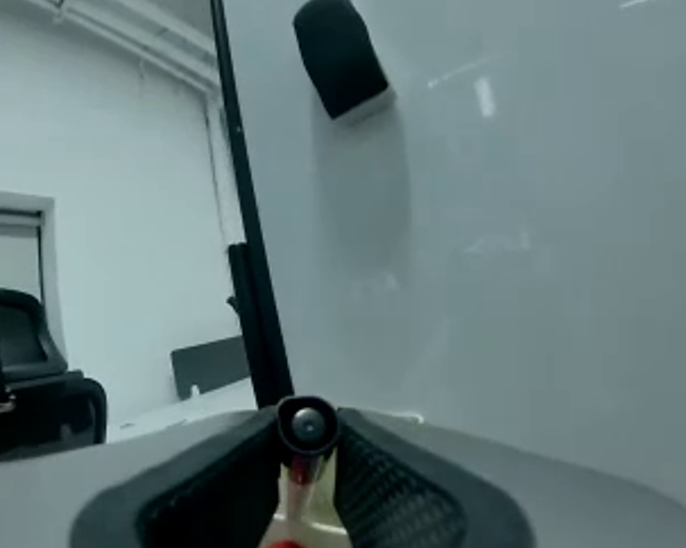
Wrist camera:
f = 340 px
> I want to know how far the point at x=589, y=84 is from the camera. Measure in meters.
0.180 m
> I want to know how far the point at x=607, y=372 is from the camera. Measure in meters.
0.188 m
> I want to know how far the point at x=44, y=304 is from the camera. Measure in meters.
1.241 m
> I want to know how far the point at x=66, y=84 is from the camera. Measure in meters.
1.324 m
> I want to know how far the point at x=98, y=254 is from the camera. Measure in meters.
1.400 m
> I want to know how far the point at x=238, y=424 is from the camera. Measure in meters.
0.096 m
